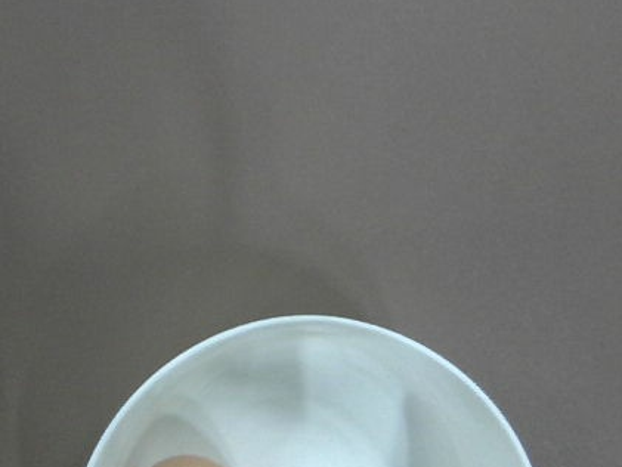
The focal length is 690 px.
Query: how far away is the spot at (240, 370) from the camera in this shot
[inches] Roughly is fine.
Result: Approx. 8 in.
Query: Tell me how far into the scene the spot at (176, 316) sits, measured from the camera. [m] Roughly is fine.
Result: Approx. 0.21 m.
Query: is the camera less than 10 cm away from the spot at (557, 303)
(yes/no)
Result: No.
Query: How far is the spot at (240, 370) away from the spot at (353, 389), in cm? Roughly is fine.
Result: Approx. 3 cm.
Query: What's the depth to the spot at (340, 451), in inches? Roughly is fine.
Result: Approx. 8 in.
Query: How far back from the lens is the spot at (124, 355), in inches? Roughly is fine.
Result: Approx. 8 in.
